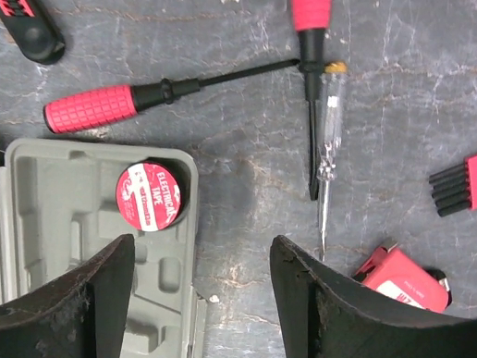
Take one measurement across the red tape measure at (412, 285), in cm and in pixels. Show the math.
Physical size ≈ 6.0 cm
Edge pixels: (368, 257), (446, 307)
Apparent size = √((446 - 368)² + (307 - 257)²) = 93 px
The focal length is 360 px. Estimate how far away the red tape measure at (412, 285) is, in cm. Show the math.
Depth = focal length × physical size / apparent size = 360 × 6.0 / 93 = 23.2 cm
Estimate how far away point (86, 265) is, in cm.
11.0
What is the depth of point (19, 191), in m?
0.232
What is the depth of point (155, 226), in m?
0.218
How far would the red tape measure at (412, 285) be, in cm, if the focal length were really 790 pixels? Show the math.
Depth = focal length × physical size / apparent size = 790 × 6.0 / 93 = 51.0 cm
